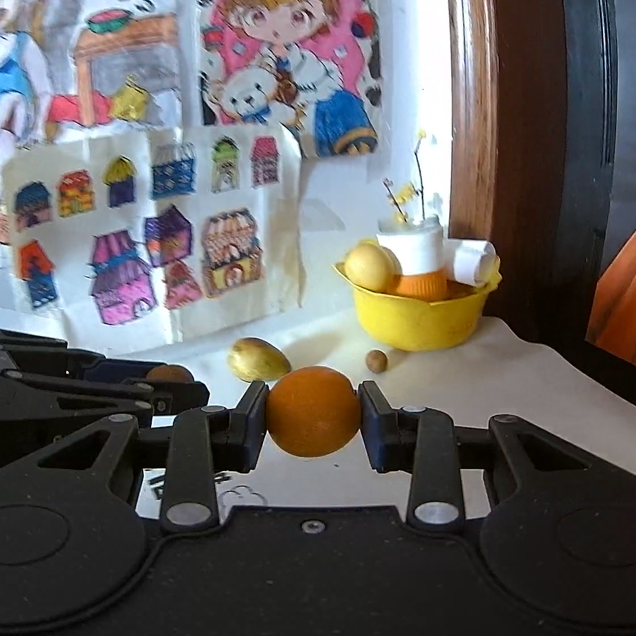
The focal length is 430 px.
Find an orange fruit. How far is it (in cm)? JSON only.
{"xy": [313, 414], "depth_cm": 12.5}
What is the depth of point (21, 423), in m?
0.103
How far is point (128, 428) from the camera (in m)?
0.084
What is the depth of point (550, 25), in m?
0.502
